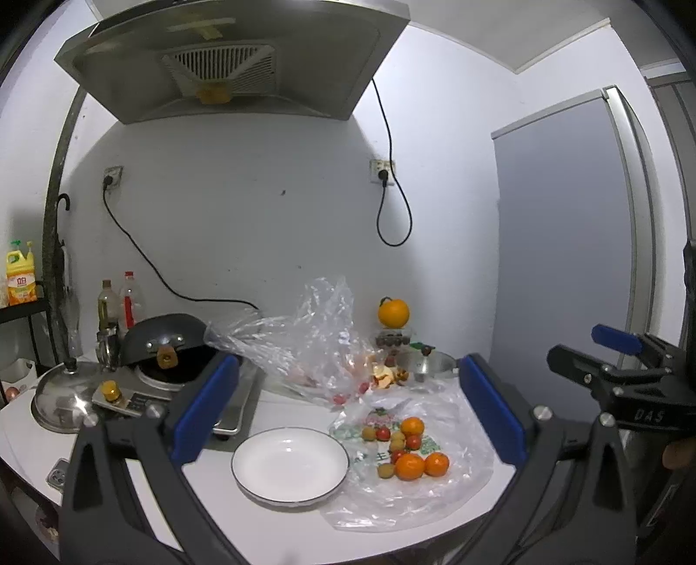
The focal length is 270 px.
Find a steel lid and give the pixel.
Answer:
(61, 395)

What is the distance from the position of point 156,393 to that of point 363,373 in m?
0.457

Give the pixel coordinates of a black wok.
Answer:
(168, 343)

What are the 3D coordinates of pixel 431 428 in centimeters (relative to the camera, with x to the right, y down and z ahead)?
(16.8, 29.3, 44.9)

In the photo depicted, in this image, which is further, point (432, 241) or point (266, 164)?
point (432, 241)

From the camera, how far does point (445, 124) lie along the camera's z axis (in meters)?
0.929

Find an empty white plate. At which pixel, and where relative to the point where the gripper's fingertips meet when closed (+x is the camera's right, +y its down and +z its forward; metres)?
[290, 466], offset (-0.087, 0.257, 0.206)

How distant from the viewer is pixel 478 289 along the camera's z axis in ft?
3.308

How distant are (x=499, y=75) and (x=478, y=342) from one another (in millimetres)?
1488

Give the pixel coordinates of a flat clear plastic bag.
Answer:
(435, 491)

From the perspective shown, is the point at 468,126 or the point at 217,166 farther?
the point at 468,126

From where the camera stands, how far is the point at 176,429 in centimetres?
6.1

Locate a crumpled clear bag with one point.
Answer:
(305, 347)

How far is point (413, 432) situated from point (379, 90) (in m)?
1.114

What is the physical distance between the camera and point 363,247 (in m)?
0.880

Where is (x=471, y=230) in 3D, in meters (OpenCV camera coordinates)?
(0.507, -0.205, 0.983)

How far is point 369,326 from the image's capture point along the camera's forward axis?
905mm

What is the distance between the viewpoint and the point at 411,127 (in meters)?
0.894

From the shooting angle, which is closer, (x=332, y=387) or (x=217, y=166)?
(x=332, y=387)

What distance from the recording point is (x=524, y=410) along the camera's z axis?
2.63 inches

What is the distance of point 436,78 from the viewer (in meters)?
0.907

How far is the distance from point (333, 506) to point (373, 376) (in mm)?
376
